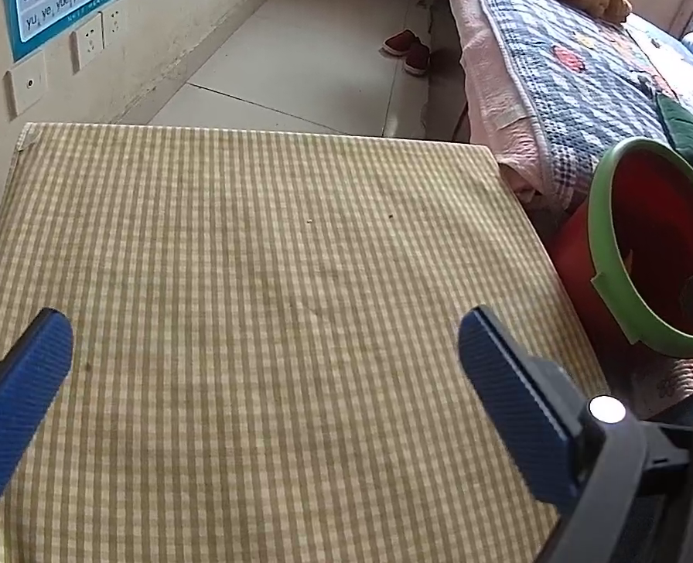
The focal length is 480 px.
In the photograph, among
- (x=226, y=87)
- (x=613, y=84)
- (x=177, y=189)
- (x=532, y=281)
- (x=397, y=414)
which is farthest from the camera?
(x=226, y=87)

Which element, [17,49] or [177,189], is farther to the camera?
[17,49]

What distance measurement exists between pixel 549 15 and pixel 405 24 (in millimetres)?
983

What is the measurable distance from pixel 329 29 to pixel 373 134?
0.67 meters

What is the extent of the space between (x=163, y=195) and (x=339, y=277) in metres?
0.18

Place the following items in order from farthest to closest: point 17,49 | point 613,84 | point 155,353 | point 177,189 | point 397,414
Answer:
point 613,84
point 17,49
point 177,189
point 397,414
point 155,353

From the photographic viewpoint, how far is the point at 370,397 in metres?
0.35

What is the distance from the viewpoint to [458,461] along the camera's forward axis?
0.34 meters

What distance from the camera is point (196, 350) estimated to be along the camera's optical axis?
335mm

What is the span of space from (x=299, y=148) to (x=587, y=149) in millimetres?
386

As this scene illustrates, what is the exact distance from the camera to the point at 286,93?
1.33 meters

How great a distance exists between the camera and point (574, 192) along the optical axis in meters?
0.55

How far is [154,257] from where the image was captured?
14.50 inches

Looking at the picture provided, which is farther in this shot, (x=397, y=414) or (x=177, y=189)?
(x=177, y=189)

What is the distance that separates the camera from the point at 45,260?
332mm

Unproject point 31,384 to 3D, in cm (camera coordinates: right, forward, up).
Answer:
(-6.5, 8.4, -2.6)

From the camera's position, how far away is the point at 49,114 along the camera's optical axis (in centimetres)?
68.6

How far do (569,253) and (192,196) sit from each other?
396 millimetres

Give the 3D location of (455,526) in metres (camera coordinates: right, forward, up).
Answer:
(0.084, 0.309, -0.181)

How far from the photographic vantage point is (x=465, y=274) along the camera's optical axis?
17.87 inches

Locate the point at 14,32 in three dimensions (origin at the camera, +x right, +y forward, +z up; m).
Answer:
(-0.484, 0.500, 0.347)

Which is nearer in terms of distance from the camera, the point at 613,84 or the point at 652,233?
the point at 652,233

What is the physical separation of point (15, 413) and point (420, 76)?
1.74m
